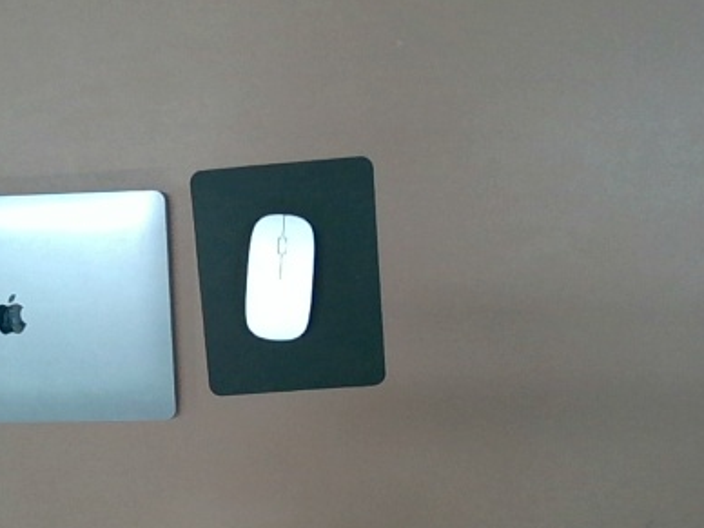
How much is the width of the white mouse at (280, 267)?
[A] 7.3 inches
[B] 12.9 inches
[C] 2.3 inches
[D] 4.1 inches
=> C
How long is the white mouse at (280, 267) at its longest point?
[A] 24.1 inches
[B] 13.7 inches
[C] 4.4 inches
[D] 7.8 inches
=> C
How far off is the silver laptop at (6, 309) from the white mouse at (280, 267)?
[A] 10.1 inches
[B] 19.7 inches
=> A
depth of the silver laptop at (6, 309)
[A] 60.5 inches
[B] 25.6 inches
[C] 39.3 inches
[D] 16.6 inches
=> B
